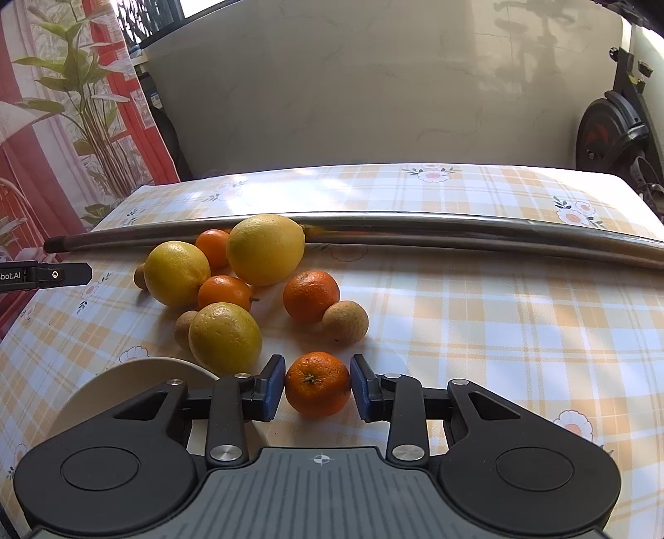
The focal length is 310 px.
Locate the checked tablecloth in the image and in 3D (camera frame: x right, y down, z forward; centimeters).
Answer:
(477, 324), at (10.4, 2.3, 18.3)

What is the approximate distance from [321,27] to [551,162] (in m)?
1.154

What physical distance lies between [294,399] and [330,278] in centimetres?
9.3

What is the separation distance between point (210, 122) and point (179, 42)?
1.653 feet

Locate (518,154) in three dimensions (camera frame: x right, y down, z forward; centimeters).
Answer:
(88.2, -59.5, 106.1)

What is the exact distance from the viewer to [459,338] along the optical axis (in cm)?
18.0

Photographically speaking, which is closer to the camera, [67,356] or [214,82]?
[67,356]

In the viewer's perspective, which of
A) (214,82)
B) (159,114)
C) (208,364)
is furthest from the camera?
(159,114)

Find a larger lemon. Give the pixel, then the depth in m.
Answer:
(265,248), 0.220 m

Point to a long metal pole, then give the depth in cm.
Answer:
[477,227], 21.4 cm

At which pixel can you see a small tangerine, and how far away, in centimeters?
[317, 383], 13.1 centimeters

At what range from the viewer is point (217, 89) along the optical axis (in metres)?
1.246

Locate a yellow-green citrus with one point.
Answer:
(225, 337)

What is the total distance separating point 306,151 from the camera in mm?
1391

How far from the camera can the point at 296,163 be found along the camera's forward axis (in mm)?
1450

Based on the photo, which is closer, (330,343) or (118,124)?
(330,343)

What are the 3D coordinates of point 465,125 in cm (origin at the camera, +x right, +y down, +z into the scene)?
(62.4, -69.7, 107.1)

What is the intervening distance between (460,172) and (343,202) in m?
0.157

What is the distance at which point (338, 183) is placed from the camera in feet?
1.198

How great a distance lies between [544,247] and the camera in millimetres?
197

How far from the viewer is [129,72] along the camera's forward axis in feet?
2.213

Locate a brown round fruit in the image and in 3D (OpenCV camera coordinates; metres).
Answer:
(345, 322), at (0.016, 0.020, 0.183)

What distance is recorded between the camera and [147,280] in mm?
233
